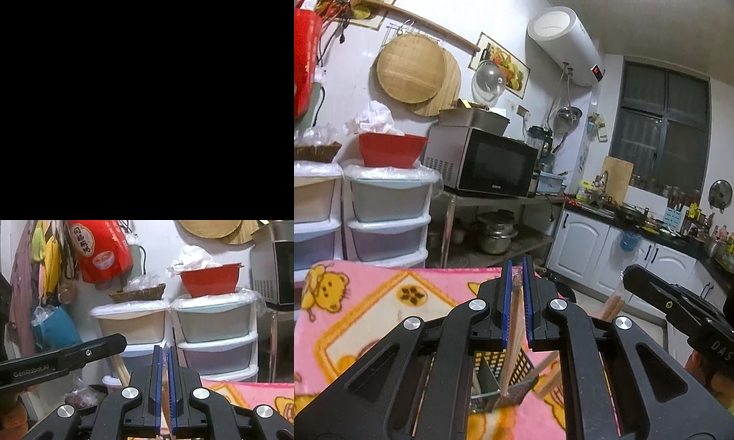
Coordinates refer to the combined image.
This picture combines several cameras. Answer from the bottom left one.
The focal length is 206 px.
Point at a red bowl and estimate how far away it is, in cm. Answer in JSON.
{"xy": [210, 280], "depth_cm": 80.3}
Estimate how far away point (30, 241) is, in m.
1.115
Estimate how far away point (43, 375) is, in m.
0.113
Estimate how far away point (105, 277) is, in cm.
98.6
